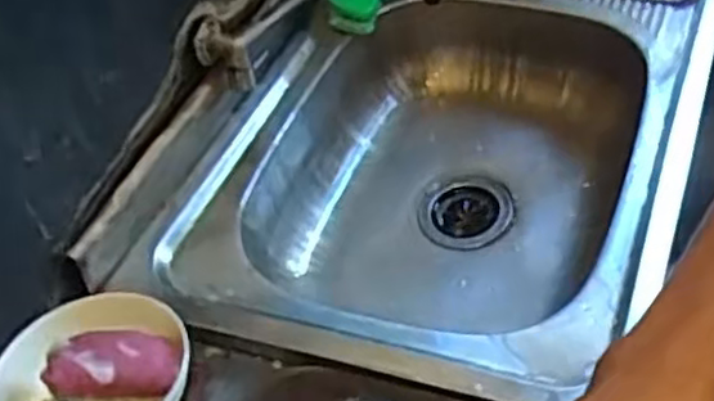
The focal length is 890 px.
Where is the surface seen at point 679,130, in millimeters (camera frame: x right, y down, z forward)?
(332, -71, 871)

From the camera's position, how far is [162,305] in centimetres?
81.4

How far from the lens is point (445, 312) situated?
0.947 meters

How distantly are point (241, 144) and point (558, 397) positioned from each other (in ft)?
1.473

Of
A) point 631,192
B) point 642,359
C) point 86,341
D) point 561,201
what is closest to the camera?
point 642,359

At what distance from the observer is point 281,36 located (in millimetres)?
1019

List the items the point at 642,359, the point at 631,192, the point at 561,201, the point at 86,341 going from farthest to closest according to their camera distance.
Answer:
the point at 561,201, the point at 631,192, the point at 86,341, the point at 642,359

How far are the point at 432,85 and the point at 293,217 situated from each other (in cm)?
25.6

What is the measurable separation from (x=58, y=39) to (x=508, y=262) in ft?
1.639

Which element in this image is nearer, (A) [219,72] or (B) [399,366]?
(B) [399,366]

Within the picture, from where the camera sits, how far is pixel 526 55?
3.625ft

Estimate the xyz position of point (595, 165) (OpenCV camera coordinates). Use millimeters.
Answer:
(299, -44, 1084)

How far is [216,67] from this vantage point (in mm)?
937

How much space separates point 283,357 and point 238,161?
24.9 cm

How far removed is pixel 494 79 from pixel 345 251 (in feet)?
0.986

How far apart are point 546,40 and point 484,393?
52.5 centimetres

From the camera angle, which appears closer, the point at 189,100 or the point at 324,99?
the point at 189,100

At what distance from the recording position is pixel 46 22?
30.22 inches

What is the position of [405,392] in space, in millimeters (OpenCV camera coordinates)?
(43, 160, 755)

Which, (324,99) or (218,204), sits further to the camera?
(324,99)

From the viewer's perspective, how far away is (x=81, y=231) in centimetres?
82.2

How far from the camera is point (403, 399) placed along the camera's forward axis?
2.477 feet

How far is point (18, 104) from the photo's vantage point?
0.759 meters
